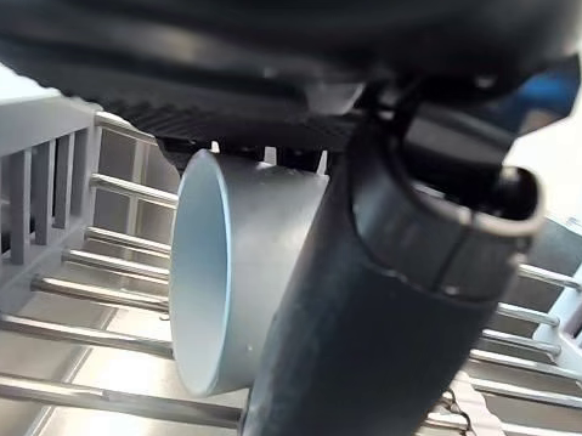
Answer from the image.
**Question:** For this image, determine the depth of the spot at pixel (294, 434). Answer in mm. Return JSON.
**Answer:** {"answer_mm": 72}

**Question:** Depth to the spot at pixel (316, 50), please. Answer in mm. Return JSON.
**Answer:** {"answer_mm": 50}

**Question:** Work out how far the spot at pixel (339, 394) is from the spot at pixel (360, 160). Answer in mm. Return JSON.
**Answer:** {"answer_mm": 42}

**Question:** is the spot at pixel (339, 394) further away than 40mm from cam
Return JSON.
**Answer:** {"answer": true}

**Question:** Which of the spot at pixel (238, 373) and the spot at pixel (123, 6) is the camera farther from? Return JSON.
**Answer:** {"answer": "spot at pixel (238, 373)"}

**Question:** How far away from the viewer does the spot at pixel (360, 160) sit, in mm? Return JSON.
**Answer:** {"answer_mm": 58}

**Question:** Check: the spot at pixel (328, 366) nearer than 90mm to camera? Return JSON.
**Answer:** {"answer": true}

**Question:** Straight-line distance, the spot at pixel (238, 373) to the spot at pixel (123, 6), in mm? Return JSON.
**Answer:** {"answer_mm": 78}

